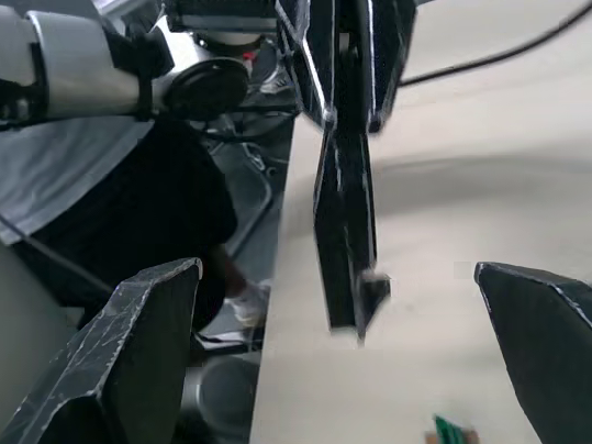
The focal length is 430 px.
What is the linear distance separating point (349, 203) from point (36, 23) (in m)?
0.274

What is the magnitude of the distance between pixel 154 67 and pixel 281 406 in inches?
10.03

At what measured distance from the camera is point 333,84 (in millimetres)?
100

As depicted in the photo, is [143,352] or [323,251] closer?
[143,352]

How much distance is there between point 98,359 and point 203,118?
0.304 meters

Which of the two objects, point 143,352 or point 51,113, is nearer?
point 143,352

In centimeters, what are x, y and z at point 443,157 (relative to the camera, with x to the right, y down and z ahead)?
(13.4, -5.8, 38.7)

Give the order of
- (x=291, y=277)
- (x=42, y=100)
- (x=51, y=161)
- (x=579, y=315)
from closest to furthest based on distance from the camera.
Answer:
(x=579, y=315) < (x=42, y=100) < (x=291, y=277) < (x=51, y=161)

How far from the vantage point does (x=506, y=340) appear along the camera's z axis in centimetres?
9.1

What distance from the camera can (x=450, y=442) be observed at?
0.722ft

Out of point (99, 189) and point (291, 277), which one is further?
point (99, 189)

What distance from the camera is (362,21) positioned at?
0.108 metres

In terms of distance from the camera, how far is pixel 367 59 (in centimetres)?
10.3

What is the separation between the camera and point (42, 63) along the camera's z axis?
27.5cm

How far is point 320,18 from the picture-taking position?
0.106 m

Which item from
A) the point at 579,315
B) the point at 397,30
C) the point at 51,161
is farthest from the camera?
the point at 51,161

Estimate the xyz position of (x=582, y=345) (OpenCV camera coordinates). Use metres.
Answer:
(0.045, 0.020, 0.066)

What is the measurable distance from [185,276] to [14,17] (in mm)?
268

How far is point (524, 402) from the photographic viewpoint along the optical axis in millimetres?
85

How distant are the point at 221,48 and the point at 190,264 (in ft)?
0.781

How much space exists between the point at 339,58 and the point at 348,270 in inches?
2.05

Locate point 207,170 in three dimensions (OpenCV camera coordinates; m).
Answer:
(-0.181, -0.104, 0.893)

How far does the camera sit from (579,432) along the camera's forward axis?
6.9cm
